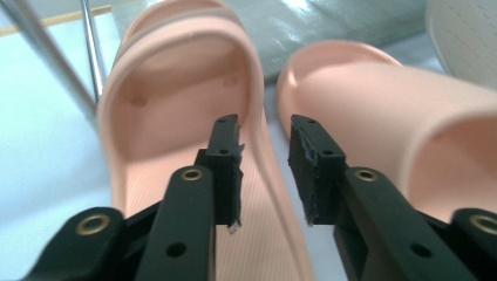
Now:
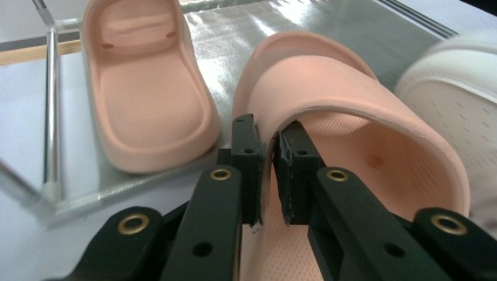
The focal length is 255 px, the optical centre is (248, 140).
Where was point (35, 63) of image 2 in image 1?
[72, 24]
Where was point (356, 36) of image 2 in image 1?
out of view
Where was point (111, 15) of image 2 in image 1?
out of view
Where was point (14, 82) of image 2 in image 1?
[58, 40]
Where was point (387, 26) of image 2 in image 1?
out of view
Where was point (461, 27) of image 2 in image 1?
out of view
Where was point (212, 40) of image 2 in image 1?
out of view
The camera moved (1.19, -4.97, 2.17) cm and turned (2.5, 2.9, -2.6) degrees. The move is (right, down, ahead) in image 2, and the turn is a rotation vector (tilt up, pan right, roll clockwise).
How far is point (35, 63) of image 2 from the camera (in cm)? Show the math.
Match in image 1: (72, 24)
Lens distortion: small
Without the rotation = (72, 24) rotated by (-2.5, -2.9, 2.6) degrees = (61, 25)
Parallax in y = 25 − 63 = -38 px
Pixels from centre = 25 − 140 = -115 px
Depth = (focal length × move down − pixels from centre × move ahead) / parallax = (255 × (-4.97) − (-115) × 2.17) / (-38) = (-1267.35 − (-249.55)) / (-38) = -1017.8 / (-38) = 26.8 cm
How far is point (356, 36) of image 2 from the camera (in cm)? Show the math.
Match in image 1: out of view, so can't triangulate
Estimated depth ≈ 32.6 cm
